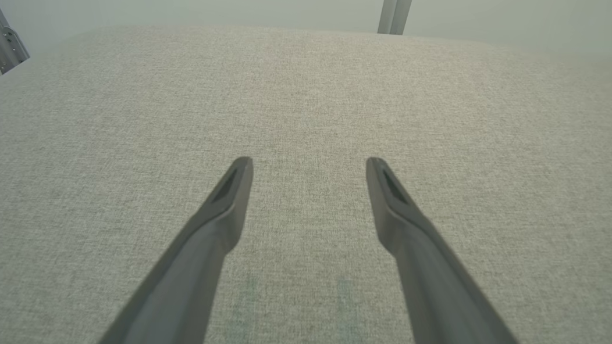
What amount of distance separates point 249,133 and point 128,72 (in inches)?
5.99

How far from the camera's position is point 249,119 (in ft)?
0.71

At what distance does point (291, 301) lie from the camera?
14.0 cm

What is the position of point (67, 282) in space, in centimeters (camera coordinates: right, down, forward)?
(-11.6, 5.4, 13.6)

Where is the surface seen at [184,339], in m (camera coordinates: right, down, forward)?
(-0.026, 0.036, 0.062)

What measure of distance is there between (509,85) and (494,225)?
0.616ft

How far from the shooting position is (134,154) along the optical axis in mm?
188

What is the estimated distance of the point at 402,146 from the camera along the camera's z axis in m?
0.21

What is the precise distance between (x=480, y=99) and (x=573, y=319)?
18.2 centimetres

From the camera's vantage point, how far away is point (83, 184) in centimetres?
17.1

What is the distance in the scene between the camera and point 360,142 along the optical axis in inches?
8.16

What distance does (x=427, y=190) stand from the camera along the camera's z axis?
0.18 meters

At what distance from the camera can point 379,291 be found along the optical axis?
145mm

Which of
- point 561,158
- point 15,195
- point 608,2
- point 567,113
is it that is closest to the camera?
point 15,195

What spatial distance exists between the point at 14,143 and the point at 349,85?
0.866 ft

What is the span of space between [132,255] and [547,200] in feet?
0.82

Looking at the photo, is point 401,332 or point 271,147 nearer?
point 401,332

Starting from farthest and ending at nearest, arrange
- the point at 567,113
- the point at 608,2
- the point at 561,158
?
the point at 608,2
the point at 567,113
the point at 561,158

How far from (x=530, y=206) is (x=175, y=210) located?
0.707 feet

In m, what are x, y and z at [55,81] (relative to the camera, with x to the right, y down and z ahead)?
(-0.233, -0.084, 0.248)

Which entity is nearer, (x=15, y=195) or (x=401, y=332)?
(x=401, y=332)

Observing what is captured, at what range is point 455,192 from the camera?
0.601 ft
